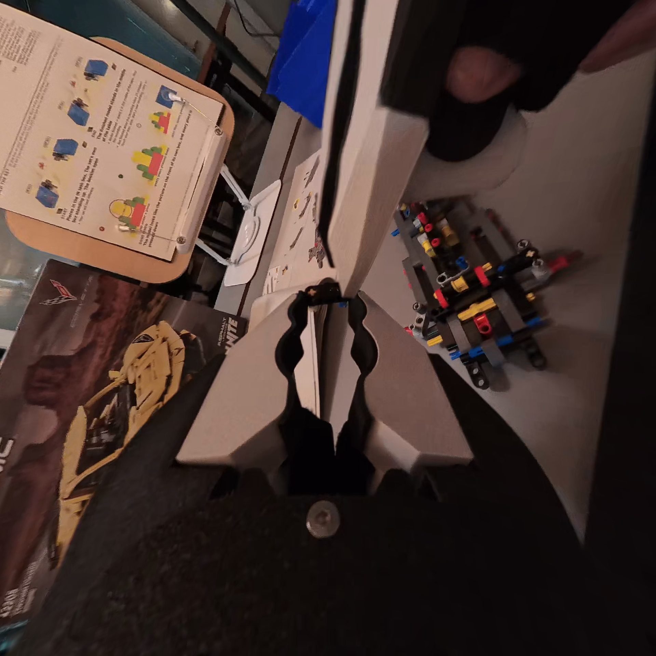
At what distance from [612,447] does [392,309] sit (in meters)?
0.164

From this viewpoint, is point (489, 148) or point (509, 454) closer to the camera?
point (509, 454)

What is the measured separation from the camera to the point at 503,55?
6.6cm

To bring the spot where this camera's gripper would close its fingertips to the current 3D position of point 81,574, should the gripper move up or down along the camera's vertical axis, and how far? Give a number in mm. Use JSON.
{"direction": "down", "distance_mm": 56}

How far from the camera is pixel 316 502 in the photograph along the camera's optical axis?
5.3cm

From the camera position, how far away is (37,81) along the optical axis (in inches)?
15.60

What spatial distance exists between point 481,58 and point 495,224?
0.164 meters

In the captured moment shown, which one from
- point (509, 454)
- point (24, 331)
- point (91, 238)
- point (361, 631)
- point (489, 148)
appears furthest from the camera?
point (91, 238)

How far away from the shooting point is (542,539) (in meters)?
0.051

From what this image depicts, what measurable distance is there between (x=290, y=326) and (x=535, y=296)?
0.523 feet

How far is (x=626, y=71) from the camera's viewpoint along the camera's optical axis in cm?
17.0

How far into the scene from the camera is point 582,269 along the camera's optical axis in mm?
159

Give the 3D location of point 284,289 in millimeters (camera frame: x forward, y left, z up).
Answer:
(384, 60, 53)

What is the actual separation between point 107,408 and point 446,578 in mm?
433

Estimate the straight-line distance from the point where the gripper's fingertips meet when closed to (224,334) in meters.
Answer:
0.356

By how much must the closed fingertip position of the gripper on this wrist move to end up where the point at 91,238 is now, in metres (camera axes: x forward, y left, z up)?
(0.258, 0.354, 0.119)

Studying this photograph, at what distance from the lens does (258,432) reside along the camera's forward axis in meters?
0.068

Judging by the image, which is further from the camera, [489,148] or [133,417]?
[133,417]

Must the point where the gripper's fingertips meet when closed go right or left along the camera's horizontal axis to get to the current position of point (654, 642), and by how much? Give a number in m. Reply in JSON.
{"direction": "right", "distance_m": 0.116}

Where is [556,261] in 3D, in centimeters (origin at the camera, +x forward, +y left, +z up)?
(16.0, -13.3, 3.9)

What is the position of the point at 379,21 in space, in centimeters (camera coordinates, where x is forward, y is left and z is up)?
(6.6, -1.2, 7.4)

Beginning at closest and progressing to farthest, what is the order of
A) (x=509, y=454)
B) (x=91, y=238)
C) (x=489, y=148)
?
(x=509, y=454) → (x=489, y=148) → (x=91, y=238)

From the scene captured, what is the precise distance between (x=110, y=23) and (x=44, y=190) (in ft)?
15.178

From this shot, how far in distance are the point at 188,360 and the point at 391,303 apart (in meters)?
0.324

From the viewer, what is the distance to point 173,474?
6.0 centimetres

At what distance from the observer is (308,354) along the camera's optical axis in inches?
11.80

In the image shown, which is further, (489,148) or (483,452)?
(489,148)
